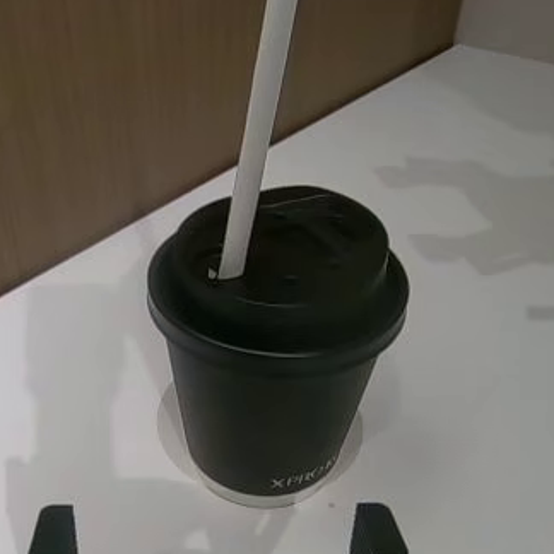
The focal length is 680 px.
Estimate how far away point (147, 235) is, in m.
0.44
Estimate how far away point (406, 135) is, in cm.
55.4
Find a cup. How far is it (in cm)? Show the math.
Location: (279, 377)
Opposite edges: (172, 372), (407, 304)
Size in the image = √((407 - 172)² + (372 - 304)²) = 245 px
Real size ≈ 7.9 cm
Distance from the camera = focal length × real size / size in the image = 680 × 7.9 / 245 = 21.9 cm
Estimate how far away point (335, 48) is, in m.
0.55
